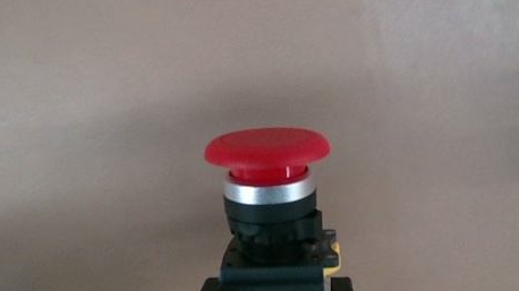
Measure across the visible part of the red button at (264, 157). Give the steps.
Actual size ≈ 3.7 cm
Endpoints: (205, 157), (322, 157)
Apparent size = 322 − 205 = 117 px
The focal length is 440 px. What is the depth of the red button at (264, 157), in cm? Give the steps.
Depth = focal length × actual size / apparent size = 440 × 3.7 / 117 = 13.9 cm
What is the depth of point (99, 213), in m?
0.360
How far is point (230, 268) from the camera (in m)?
0.138
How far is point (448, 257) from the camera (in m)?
0.336
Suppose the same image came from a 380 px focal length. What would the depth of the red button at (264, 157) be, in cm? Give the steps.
Depth = focal length × actual size / apparent size = 380 × 3.7 / 117 = 12.0 cm
